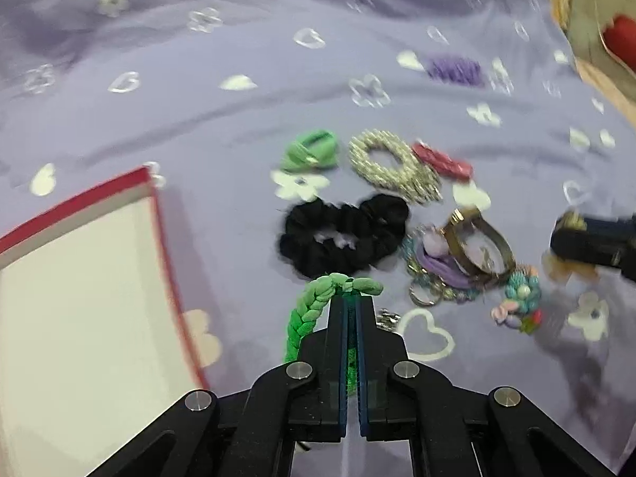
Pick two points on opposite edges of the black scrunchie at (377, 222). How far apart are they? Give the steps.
True size ≈ 8.5 cm
Edges: (278, 241), (404, 230)
Apparent size = sqrt((404 - 278)^2 + (241 - 230)^2) = 126 px
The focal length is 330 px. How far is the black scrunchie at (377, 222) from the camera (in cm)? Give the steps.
Distance = focal length * true size / apparent size = 330 * 8.5 / 126 = 22.3 cm
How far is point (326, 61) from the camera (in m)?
0.37
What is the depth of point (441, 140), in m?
0.31
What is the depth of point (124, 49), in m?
0.30
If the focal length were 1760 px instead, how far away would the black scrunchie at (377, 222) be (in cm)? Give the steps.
Distance = focal length * true size / apparent size = 1760 * 8.5 / 126 = 118.7 cm
